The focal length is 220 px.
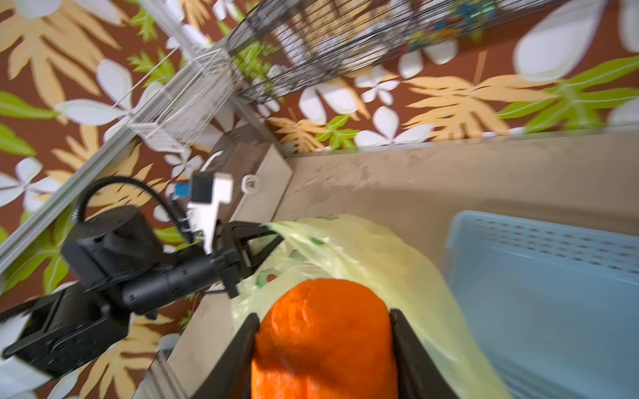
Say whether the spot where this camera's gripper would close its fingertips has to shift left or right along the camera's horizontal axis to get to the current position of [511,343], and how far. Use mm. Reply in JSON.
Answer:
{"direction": "right", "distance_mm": 252}

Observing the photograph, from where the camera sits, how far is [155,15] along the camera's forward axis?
1.962 ft

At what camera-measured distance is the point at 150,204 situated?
24.69 inches

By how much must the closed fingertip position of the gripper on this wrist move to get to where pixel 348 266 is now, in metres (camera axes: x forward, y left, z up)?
(0.143, -0.032, -0.016)

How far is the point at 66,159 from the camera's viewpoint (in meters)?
0.50

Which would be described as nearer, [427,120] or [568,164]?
[568,164]

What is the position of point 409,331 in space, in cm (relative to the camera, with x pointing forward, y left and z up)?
(7.2, -2.9, -4.0)

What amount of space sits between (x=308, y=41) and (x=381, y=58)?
0.553ft

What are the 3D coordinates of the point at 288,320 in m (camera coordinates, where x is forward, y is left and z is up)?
(0.075, 0.010, -0.038)

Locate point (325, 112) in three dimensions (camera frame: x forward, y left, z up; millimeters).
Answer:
(665, -22, 239)

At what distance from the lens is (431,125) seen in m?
0.55

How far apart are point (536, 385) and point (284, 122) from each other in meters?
0.79

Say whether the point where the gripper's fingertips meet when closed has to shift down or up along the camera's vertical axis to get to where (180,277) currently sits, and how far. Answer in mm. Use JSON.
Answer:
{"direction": "down", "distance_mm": 38}

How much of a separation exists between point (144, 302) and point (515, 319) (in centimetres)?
47.3

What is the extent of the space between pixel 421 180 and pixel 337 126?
12.05 inches

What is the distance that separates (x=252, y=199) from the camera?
649 mm

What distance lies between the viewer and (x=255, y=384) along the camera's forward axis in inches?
2.64

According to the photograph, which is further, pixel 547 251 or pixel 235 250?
pixel 547 251

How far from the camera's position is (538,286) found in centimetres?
30.8

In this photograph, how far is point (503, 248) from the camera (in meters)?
0.35

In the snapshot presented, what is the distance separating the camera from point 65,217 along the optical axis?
50.4 centimetres

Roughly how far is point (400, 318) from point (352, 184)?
1.774 ft

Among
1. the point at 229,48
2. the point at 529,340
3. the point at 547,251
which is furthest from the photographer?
the point at 229,48

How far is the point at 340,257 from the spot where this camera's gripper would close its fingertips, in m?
0.15

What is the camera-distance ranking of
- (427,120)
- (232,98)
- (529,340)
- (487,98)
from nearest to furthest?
(529,340) → (487,98) → (427,120) → (232,98)

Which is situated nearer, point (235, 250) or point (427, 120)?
point (235, 250)

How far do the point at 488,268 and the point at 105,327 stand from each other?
1.660ft
